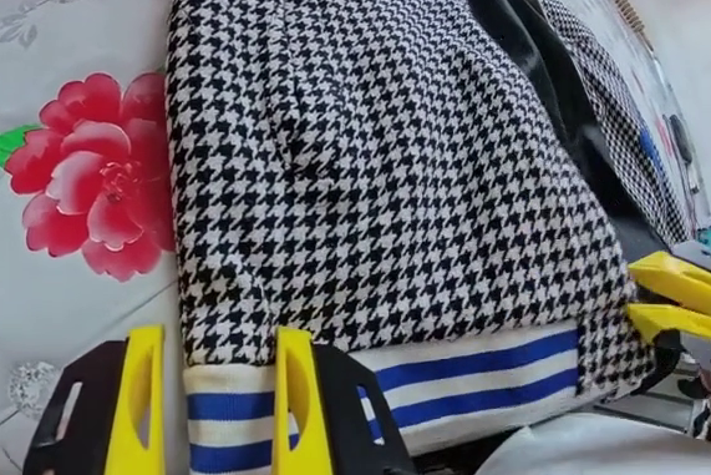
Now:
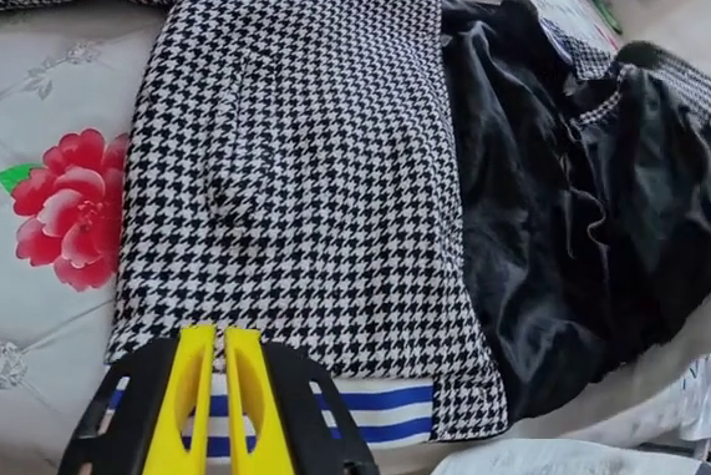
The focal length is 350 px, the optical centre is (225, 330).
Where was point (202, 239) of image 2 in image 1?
[281, 197]
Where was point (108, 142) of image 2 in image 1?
[125, 87]
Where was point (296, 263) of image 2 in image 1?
[396, 215]
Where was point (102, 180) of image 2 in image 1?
[125, 134]
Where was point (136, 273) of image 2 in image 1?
[212, 247]
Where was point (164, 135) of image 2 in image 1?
[216, 65]
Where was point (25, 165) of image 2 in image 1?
[17, 129]
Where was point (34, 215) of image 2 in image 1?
[41, 190]
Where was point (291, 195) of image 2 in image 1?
[371, 135]
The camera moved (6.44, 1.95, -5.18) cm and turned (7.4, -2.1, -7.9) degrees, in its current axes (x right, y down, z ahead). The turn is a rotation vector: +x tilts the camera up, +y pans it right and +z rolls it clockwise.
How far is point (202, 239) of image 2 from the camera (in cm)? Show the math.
Match in image 1: (281, 197)
Lens distortion: small
With the camera's turn undone = (281, 197) rotated by (-7.4, 2.1, 7.9) degrees = (306, 255)
Disparity in x = 306 − 202 = 104 px
Pixels from centre = 306 − 225 = 81 px
Depth = (focal length × move right − pixels from centre × move ahead) / disparity = (350 × 6.44 − 81 × (-5.18)) / 104 = (2254 − (-419.58)) / 104 = 2673.58 / 104 = 25.7 cm
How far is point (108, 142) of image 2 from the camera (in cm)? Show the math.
Match in image 1: (125, 87)
Lens distortion: too large to triangulate
Estimated depth ≈ 27.4 cm
